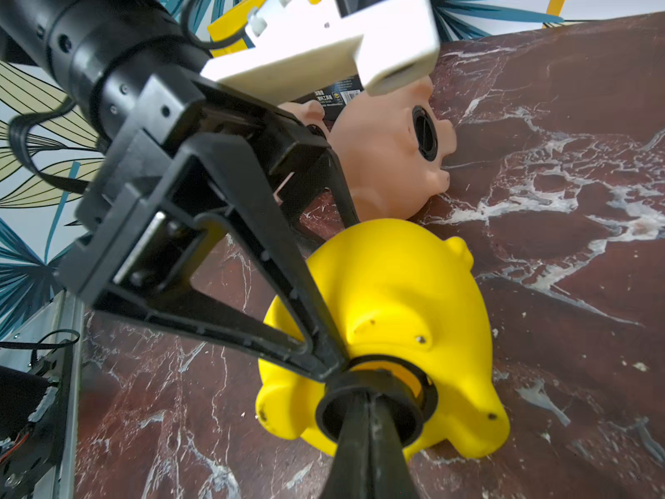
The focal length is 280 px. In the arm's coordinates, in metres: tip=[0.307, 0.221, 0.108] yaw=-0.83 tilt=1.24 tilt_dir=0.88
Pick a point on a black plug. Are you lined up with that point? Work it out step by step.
Black plug: at (326, 410)
Where the gripper would land, going straight down: (430, 455)
Offset right in the image ~ -0.012 m
Offset up in the image ~ -0.003 m
Image right, in the arm's axes = (cos(yaw), sin(yaw)) = (cos(-0.83), sin(-0.83)) = (0.675, -0.738)
Image up, in the arm's axes = (-sin(yaw), cos(yaw)) = (0.738, 0.675)
Move = offset right * image right + offset up * image up = -0.012 * (0.675, -0.738) + (-0.003) * (0.738, 0.675) = (-0.010, 0.007) m
New position = tip + move = (0.307, 0.221) + (-0.010, 0.007) = (0.297, 0.228) m
Length of the move = sqrt((-0.010)**2 + 0.007**2) = 0.012 m
Lined up (within 0.02 m)? 0.012 < 0.02, so yes
